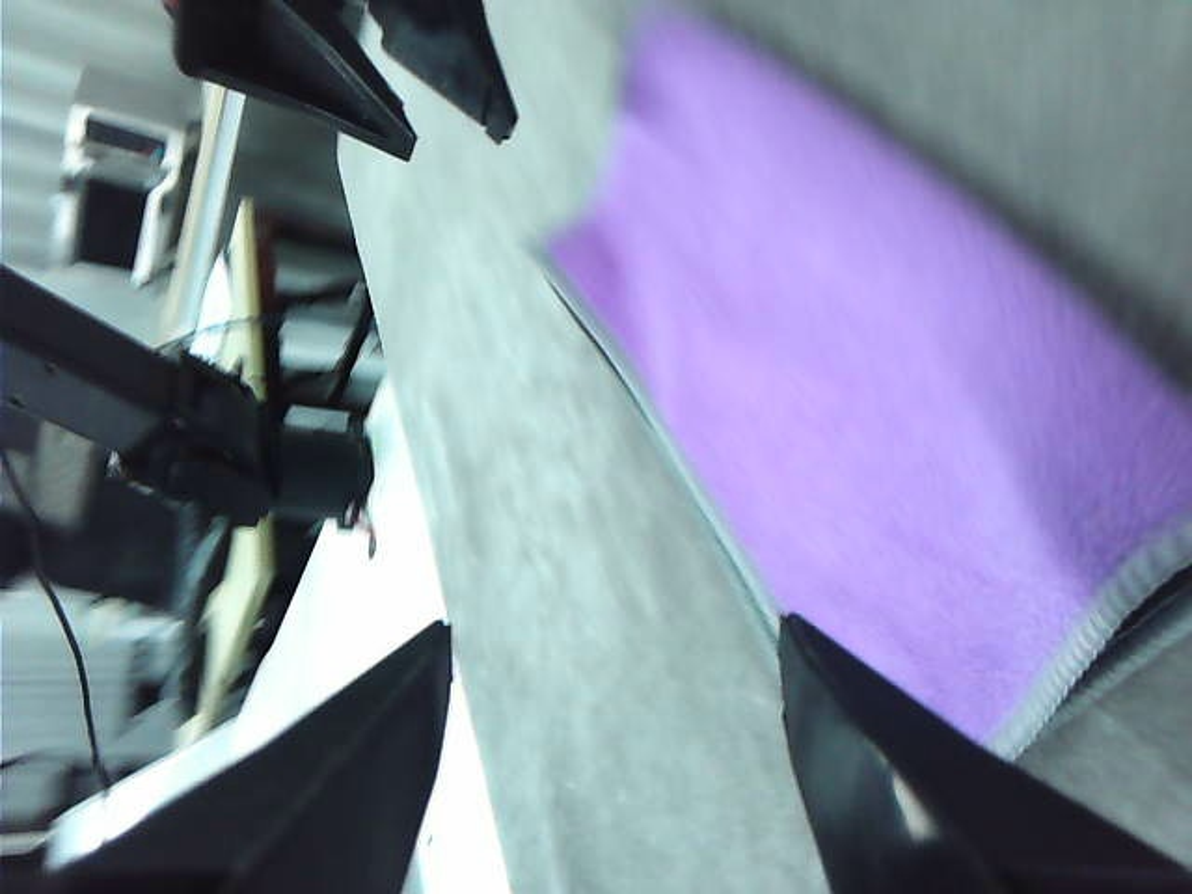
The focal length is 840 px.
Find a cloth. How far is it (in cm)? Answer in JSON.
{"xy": [941, 464], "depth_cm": 19.0}
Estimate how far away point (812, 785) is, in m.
0.106
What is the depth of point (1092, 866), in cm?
6.7
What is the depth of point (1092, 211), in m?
0.173
